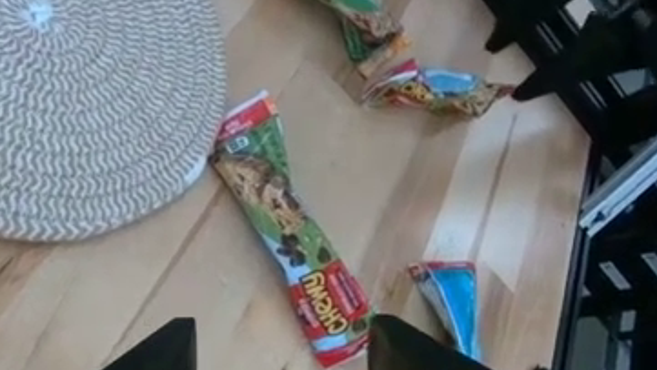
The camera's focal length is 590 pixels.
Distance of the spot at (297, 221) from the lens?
0.287 meters or so.
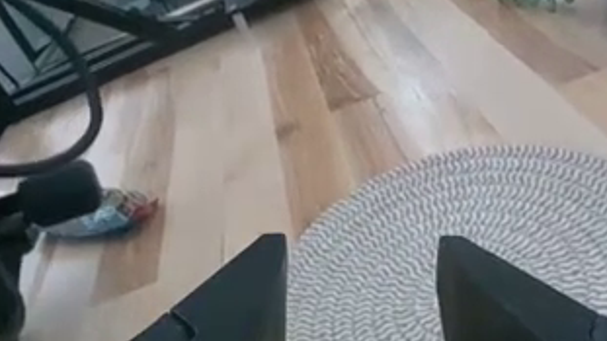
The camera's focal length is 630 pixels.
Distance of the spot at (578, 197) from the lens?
0.292 meters or so.
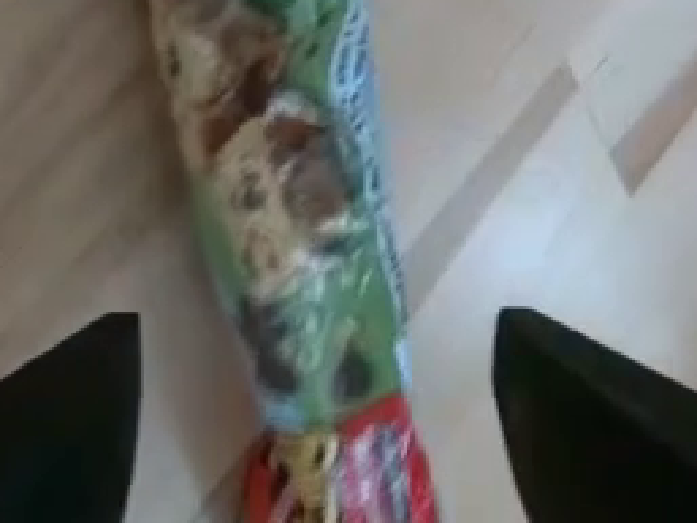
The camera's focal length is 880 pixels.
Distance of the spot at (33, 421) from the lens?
0.073 meters or so.
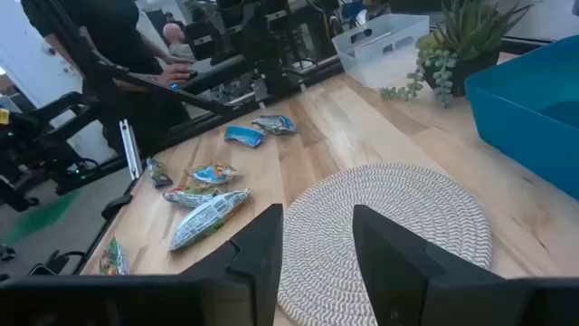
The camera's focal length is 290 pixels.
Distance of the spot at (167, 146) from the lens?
0.747 meters or so.
